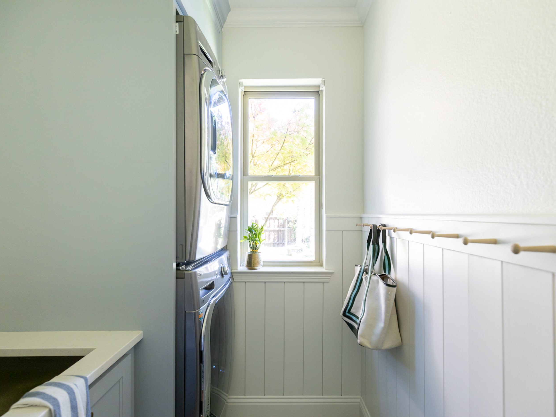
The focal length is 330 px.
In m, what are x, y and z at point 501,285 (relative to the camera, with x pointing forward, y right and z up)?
(0.70, 0.48, -0.17)

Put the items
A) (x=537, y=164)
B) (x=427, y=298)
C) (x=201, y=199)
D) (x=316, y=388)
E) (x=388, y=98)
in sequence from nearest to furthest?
(x=537, y=164) < (x=427, y=298) < (x=201, y=199) < (x=388, y=98) < (x=316, y=388)

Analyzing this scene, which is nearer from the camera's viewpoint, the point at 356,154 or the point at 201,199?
the point at 201,199

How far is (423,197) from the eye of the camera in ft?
3.72

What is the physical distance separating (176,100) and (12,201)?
0.68 metres

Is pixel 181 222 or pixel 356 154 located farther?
pixel 356 154

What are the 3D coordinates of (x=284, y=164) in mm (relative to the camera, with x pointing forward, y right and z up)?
(2205, 43, 291)

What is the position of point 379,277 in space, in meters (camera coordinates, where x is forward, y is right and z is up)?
(1.31, 0.41, -0.28)

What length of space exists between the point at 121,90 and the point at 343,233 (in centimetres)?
139

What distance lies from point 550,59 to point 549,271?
381 millimetres

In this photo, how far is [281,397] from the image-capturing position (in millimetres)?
1990

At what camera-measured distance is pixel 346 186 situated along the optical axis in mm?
2039

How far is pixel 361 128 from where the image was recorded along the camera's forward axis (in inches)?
80.2

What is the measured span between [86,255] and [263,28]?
5.44ft

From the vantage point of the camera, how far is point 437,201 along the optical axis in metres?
1.03

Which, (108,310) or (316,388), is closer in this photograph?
(108,310)

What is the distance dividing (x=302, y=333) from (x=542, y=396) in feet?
4.92

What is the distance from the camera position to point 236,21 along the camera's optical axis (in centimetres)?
205

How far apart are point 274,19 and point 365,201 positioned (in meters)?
1.25

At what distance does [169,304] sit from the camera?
1195mm

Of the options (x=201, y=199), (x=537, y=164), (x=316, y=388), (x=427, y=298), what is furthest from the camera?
(x=316, y=388)

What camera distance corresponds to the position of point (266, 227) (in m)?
2.21

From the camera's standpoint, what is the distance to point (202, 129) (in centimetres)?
128
